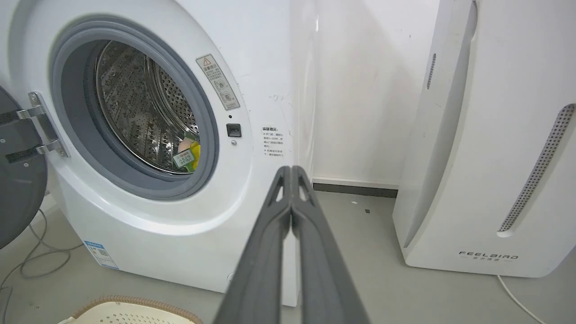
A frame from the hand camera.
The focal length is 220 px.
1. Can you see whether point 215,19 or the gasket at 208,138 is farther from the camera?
the gasket at 208,138
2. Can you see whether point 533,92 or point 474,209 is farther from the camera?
point 474,209
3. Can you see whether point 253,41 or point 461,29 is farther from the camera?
point 461,29
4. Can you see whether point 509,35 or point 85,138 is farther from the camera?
point 85,138
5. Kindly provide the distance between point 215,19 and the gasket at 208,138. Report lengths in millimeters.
178 millimetres
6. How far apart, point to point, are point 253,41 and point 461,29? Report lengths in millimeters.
395 millimetres
